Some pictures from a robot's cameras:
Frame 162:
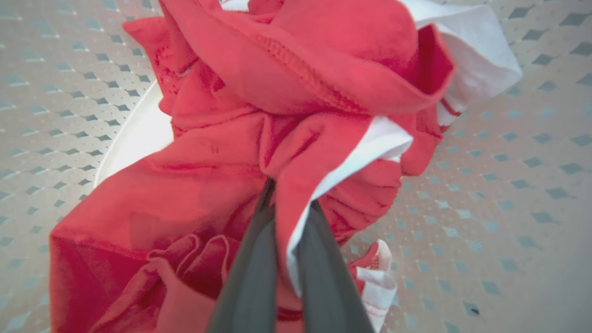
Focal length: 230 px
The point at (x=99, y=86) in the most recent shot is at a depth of 13 cm.
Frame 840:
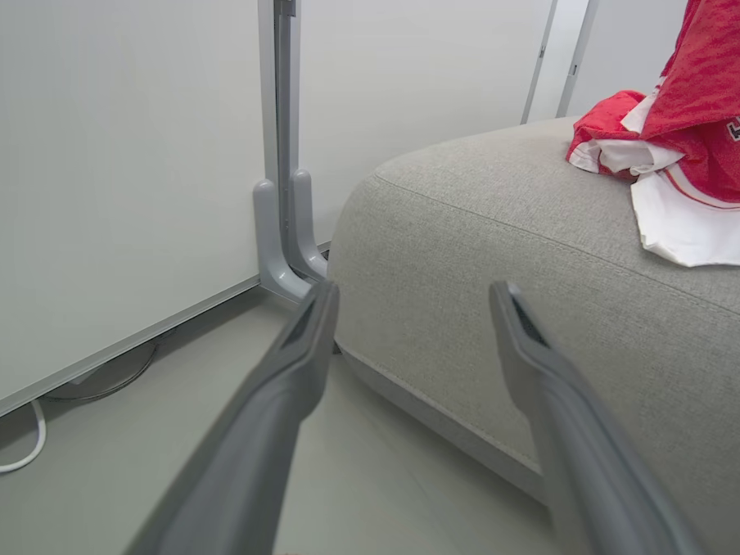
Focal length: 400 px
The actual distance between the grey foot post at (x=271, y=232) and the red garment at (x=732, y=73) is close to 62 cm.
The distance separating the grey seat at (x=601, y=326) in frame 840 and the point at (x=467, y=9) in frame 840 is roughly 87 cm.
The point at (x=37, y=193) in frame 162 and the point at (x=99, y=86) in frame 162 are 7 cm apart.
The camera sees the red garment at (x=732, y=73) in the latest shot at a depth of 27 cm.
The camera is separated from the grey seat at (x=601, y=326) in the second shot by 29 cm.
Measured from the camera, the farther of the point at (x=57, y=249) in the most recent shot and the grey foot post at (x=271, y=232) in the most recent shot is the grey foot post at (x=271, y=232) in the most recent shot.
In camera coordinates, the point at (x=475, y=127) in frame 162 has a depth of 13 cm.
